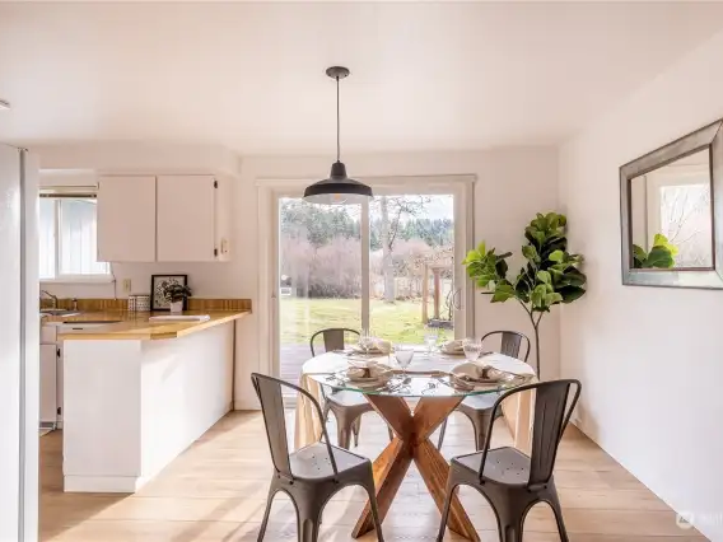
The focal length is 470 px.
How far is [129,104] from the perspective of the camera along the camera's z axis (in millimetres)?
2947

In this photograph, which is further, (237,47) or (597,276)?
(597,276)

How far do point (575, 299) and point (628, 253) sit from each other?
847 millimetres

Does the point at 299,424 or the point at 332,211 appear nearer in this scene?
the point at 299,424

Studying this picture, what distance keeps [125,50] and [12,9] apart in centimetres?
44

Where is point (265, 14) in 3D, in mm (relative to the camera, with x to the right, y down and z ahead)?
(-393, -1050, 1914)

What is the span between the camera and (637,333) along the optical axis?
2.78 meters

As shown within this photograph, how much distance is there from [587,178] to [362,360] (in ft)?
7.41

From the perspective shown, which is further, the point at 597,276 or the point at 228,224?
the point at 228,224

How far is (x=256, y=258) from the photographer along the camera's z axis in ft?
14.0

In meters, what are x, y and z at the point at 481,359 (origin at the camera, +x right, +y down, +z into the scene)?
(0.67, 0.49, 2.60)

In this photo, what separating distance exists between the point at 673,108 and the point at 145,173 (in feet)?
12.3

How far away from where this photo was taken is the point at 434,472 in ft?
7.58

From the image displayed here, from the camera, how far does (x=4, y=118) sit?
10.6ft

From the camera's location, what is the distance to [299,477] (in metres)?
1.87

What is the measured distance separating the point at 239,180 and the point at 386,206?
53.6 inches

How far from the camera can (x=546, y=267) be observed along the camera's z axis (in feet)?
11.9

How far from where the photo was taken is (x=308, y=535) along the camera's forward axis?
1.81 meters

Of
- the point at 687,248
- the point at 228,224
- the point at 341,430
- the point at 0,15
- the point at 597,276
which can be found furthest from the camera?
the point at 228,224

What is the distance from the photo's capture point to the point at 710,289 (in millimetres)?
2101

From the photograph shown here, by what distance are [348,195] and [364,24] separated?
802mm

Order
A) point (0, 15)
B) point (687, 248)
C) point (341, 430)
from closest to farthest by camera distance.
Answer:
point (0, 15) < point (687, 248) < point (341, 430)

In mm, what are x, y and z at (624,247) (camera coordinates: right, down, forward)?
(1615, -145, 2867)
